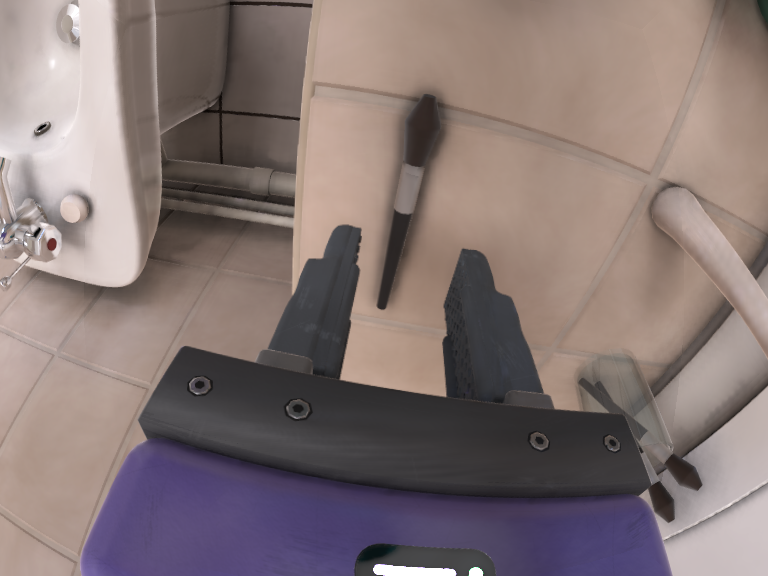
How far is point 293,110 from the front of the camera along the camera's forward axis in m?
0.619

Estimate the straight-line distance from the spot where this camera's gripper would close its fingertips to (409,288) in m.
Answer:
0.095

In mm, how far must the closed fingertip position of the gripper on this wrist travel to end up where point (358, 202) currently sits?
72

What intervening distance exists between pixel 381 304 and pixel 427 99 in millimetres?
134

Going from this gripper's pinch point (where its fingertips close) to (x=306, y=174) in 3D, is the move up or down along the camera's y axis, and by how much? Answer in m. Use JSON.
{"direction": "up", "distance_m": 0.054}

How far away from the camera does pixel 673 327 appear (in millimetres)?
251

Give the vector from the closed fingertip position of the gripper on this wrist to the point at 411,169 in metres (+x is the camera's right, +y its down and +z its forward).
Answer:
(0.005, -0.049, 0.027)

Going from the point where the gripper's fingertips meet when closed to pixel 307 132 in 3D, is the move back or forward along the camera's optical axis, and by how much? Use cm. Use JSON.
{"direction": "forward", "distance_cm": 3.1}

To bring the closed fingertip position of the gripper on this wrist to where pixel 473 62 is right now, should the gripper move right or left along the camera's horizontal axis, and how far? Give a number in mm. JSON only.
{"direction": "right", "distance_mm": 33}

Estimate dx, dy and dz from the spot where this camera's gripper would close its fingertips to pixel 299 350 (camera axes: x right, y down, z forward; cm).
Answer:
(-2.8, 2.2, -6.9)

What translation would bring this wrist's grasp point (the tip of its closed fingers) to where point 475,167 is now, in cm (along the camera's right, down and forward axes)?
(3.9, -5.5, 3.6)

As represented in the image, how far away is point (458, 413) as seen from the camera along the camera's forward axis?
65 mm

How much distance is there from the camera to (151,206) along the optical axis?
36.0 centimetres

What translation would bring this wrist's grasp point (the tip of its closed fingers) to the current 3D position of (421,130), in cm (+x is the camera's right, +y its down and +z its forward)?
(0.8, -6.3, 0.9)

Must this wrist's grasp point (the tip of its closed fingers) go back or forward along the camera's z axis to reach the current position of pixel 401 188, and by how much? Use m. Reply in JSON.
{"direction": "forward", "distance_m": 0.036}

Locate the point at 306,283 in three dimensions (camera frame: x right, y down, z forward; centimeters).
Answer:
(-2.2, -0.1, 10.7)

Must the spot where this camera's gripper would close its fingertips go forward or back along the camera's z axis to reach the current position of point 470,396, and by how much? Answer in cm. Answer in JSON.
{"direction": "back", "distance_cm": 5.4}

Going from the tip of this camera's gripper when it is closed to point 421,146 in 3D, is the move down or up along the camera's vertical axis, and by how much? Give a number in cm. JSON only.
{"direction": "up", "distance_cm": 5.8}
